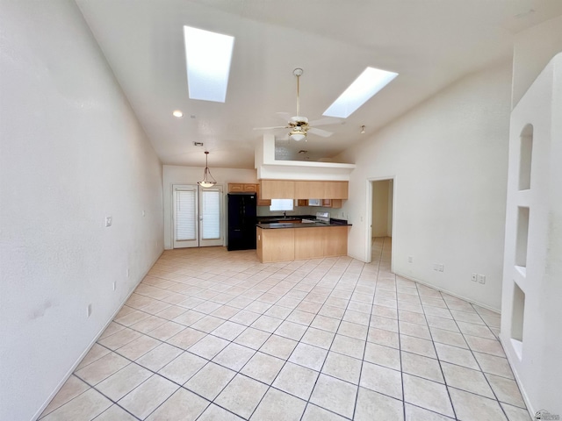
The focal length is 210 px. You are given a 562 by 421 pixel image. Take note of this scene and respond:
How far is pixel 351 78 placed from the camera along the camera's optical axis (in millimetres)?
2797

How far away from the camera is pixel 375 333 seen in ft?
7.61

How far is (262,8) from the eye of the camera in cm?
181

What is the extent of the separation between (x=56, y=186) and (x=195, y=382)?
184 cm

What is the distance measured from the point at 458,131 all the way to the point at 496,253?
179 centimetres

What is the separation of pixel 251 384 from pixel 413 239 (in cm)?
358

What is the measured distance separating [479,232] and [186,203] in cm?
705

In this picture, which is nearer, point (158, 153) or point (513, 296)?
point (513, 296)

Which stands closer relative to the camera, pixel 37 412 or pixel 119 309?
pixel 37 412

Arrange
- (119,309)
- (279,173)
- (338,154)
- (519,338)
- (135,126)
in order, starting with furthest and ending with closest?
1. (338,154)
2. (279,173)
3. (135,126)
4. (119,309)
5. (519,338)

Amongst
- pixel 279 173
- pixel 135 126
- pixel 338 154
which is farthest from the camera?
pixel 338 154

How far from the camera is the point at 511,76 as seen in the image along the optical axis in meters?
2.55

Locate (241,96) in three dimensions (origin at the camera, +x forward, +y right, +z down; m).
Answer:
(3.14, -0.60, -1.70)

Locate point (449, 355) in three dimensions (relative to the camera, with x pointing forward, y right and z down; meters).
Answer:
(1.98, 1.59, 1.37)

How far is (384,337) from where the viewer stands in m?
2.26

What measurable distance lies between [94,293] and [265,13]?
3122 mm

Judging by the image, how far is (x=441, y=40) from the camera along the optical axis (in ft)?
7.34

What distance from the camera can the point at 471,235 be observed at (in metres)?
3.02

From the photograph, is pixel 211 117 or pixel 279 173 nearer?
pixel 211 117

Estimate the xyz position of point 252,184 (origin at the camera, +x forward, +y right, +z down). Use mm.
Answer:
(7320, -994, -902)

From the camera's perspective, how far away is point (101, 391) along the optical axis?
1.59 m

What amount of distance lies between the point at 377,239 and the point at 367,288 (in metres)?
4.96

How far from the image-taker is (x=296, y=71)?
8.54ft
